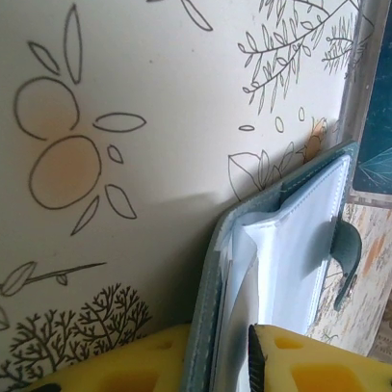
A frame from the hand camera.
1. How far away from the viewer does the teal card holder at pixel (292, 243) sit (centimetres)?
Estimated at 12.3 centimeters.
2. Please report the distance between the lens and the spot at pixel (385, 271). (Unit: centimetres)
Maybe 48.8 centimeters.
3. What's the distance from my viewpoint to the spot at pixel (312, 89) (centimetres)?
Roughly 12.5 centimeters.
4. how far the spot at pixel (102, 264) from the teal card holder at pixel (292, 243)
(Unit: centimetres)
About 7.2 centimeters.
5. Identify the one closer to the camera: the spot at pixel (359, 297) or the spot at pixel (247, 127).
That would be the spot at pixel (247, 127).
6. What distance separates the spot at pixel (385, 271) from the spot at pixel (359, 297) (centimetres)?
Around 16.8 centimeters, point to point.
